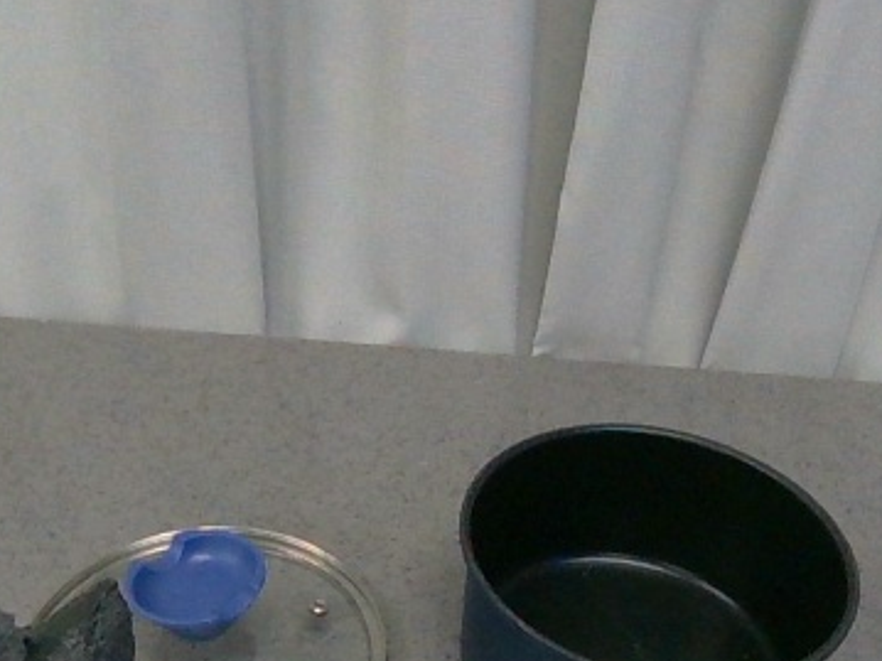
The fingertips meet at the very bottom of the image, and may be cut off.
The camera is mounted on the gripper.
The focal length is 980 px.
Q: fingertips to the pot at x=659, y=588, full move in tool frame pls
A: Right by 10.5 cm; down by 25.5 cm; forward by 32.7 cm
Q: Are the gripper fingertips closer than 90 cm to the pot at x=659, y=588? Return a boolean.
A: True
